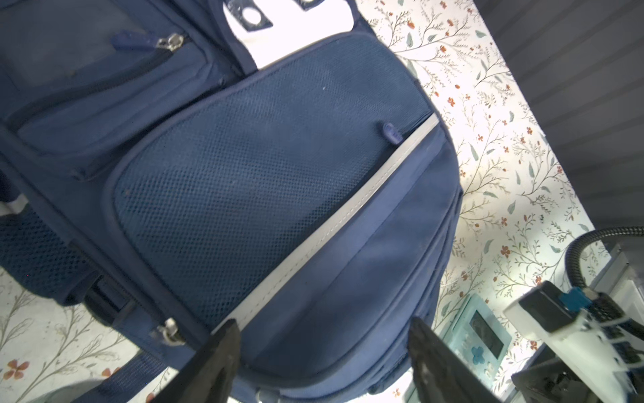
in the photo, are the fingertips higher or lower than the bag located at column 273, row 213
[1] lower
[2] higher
1

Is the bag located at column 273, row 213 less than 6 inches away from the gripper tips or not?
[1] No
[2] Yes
2

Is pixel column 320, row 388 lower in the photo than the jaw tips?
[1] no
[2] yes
2

